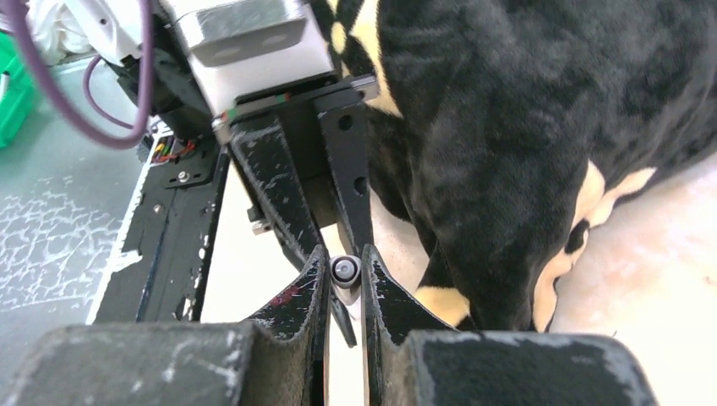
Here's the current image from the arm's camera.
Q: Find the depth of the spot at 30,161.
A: Approx. 22.9 inches
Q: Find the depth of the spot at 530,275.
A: Approx. 8.7 inches
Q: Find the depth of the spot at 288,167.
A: Approx. 6.6 inches
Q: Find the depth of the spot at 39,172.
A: Approx. 21.9 inches
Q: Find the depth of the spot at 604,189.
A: Approx. 9.4 inches
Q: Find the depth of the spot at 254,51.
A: Approx. 5.9 inches
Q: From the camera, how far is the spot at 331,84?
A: Approx. 6.9 inches
